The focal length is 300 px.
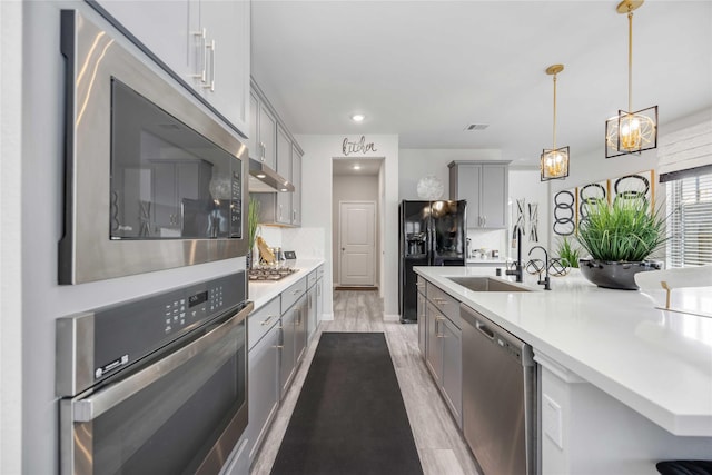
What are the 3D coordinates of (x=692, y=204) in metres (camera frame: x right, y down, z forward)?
(4.18, -0.41, 3.70)

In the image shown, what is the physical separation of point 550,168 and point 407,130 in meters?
1.97

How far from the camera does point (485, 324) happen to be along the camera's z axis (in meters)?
1.28

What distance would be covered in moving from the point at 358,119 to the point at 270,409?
324cm

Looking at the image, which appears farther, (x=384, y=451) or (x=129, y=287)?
(x=384, y=451)

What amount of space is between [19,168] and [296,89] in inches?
116

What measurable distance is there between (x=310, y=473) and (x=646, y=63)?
12.9 ft

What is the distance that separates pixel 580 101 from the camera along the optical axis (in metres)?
3.28

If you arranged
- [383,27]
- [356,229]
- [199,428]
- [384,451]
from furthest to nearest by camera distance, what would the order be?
[356,229], [383,27], [384,451], [199,428]

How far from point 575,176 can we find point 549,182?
1.70ft

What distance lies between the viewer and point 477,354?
1380 millimetres

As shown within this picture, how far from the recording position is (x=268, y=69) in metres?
2.65

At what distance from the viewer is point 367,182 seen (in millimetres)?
6895

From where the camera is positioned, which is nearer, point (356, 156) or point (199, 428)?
point (199, 428)

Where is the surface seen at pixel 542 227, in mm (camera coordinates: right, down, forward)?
(3793, -204, 6070)

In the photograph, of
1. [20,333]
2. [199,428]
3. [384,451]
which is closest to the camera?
[20,333]

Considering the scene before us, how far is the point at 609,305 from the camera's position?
4.16 feet

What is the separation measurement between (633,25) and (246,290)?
307cm

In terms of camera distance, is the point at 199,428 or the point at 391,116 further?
the point at 391,116

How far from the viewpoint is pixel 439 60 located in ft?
8.18

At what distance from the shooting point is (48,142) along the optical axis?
44cm

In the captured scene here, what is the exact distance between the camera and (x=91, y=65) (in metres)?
0.49

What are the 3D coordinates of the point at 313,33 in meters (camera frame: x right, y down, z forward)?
(-0.31, -1.49, 2.18)
